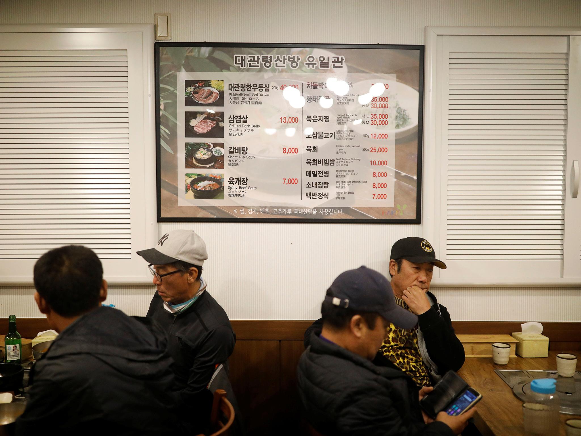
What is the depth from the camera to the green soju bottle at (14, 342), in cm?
215.4
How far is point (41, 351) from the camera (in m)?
2.195
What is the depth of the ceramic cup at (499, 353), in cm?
233.0
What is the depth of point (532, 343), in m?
2.439
